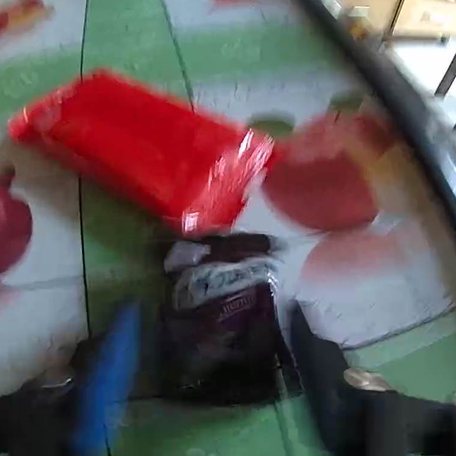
Input: Does the dark packet at pixel [222, 346] have a width smaller than 7 cm? (yes/no)
Output: yes
Input: Tell me the move, in the camera's own directions (left/right, up/down, forward/back), that brings the dark packet at pixel [222, 346] to where the long red packet at pixel [185, 164] is. Use centimetres.
Output: 1.3 cm left; 5.9 cm up; 4.0 cm forward
